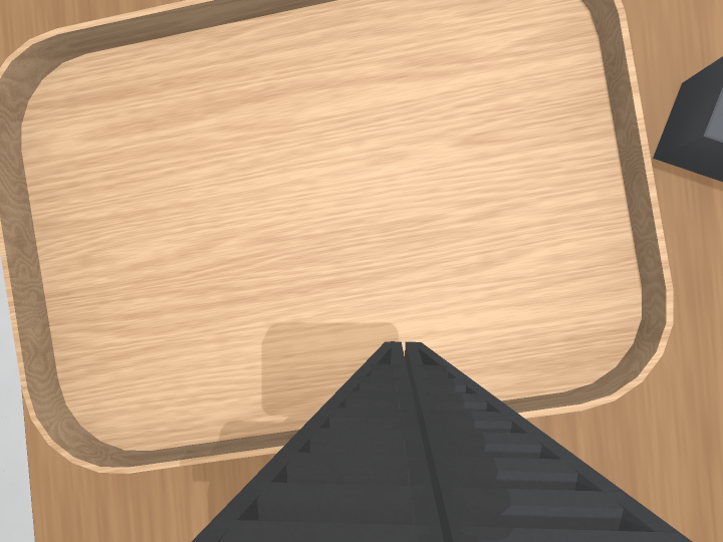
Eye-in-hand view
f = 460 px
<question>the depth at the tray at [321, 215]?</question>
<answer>approx. 20.5 cm</answer>
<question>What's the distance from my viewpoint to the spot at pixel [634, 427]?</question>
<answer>approx. 19.8 cm</answer>
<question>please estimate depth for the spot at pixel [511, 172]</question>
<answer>approx. 19.9 cm</answer>
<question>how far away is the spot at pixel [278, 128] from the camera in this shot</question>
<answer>approx. 20.7 cm</answer>
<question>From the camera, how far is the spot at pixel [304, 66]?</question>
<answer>approx. 20.6 cm</answer>
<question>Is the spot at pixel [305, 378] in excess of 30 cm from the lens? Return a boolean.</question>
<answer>false</answer>
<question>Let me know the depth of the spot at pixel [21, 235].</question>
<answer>approx. 20.8 cm</answer>
